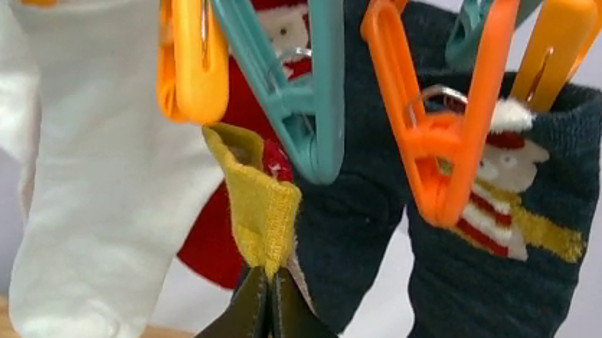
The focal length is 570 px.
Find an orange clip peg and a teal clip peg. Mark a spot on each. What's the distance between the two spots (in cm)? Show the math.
Orange clip peg: pixel (192, 51), depth ≈ 14.9 cm
Teal clip peg: pixel (304, 108), depth ≈ 15.4 cm
Gap in the image plane ≈ 3.3 cm
Depth gap = 15.4 - 14.9 = 0.5 cm
Distance = √(gap in the image plane² + depth gap²) = √(3.3² + 0.5²) = 3.3 cm
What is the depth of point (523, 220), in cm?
23.2
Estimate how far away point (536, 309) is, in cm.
24.7
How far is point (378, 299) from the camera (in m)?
0.695
